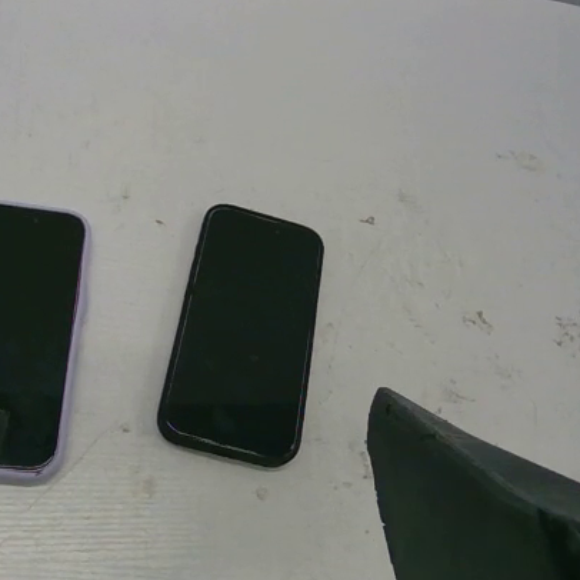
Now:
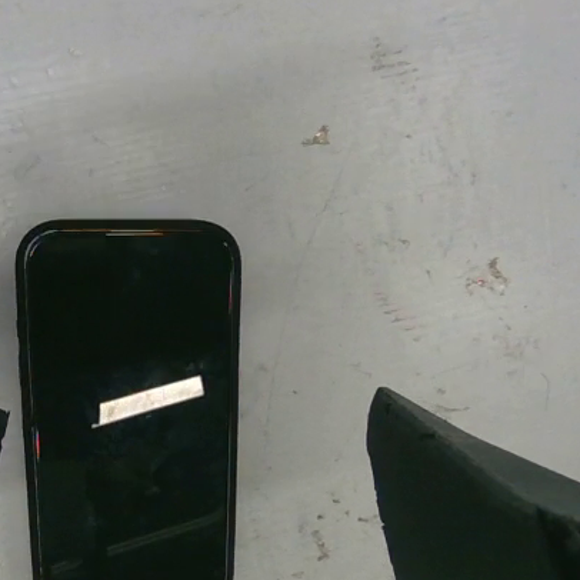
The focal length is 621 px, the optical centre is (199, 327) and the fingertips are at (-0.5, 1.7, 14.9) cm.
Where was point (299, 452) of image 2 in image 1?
[352, 387]
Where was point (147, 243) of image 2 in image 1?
[273, 226]
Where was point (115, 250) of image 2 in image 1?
[256, 224]
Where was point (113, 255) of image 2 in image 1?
[255, 226]
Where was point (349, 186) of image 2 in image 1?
[385, 247]
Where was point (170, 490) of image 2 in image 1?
[265, 362]
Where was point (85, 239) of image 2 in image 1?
[241, 214]
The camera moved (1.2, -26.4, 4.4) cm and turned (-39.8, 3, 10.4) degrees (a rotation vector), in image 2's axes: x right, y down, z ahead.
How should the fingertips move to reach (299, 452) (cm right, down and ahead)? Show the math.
Match in image 1: (352, 387)
Lens distortion: small
Without the rotation = (352, 387) rotated by (39.8, -3, -10.4) degrees = (310, -127)
Shift in y = -127 - 452 = -579 px
Pixels from centre = -127 - 327 = -454 px
Depth = (focal length · move down - pixels from centre · move ahead) / shift = (621 · (-26.4) - (-454) · 4.4) / (-579) = (-16394.4 - (-1997.6)) / (-579) = -14396.8 / (-579) = 24.9 cm
Right of the camera = (x - centre x) · depth / focal length = (299 - 199) · 24.9 / 621 = 4.0 cm
Down from the camera = (y - centre y) · depth / focal length = (452 - 327) · 24.9 / 621 = 5.0 cm
Offset = (right, down, depth) - fingertips = (4.0, 5.0, 24.9) - (-0.5, 1.7, 14.9) = (4.5, 3.3, 10.0) cm
Would closing now pinch that exact spot? no
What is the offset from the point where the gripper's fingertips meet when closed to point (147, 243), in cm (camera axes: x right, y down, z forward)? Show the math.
Match in image 1: (273, 226)
Lens distortion: small
Without the rotation = (273, 226) rotated by (39.8, -3, -10.4) degrees = (185, -401)
Shift in y = -401 - 243 = -644 px
Pixels from centre = -401 - 327 = -728 px
Depth = (focal length · move down - pixels from centre · move ahead) / shift = (621 · (-26.4) - (-728) · 4.4) / (-644) = (-16394.4 - (-3203.2)) / (-644) = -13191.2 / (-644) = 20.5 cm
Right of the camera = (x - centre x) · depth / focal length = (147 - 199) · 20.5 / 621 = -1.7 cm
Down from the camera = (y - centre y) · depth / focal length = (243 - 327) · 20.5 / 621 = -2.8 cm
Offset = (right, down, depth) - fingertips = (-1.7, -2.8, 20.5) - (-0.5, 1.7, 14.9) = (-1.2, -4.5, 5.6) cm
Would closing now pinch that exact spot? no
